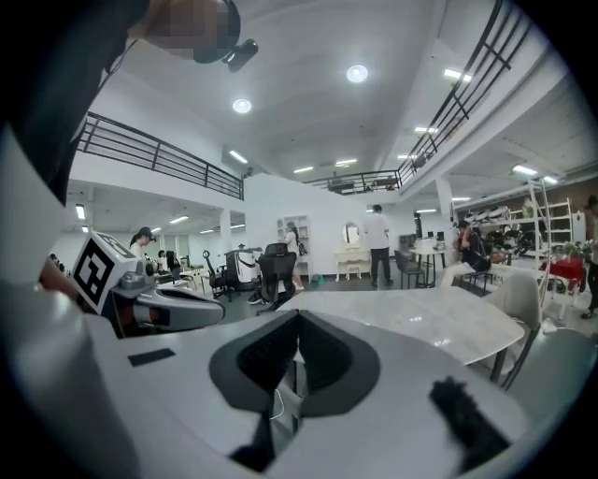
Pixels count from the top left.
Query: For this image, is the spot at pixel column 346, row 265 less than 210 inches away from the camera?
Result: Yes
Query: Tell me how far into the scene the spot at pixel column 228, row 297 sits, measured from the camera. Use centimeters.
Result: Estimated at 288.8 centimeters.
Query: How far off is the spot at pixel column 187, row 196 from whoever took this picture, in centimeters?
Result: The camera is 270.6 centimeters from the spot at pixel column 187, row 196.
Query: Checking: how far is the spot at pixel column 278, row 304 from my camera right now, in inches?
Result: Close to 74.6 inches.
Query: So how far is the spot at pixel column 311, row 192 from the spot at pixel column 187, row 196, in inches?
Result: Somewhere around 125.2 inches.
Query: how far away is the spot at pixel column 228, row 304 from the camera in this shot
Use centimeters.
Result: Roughly 257.6 centimeters.
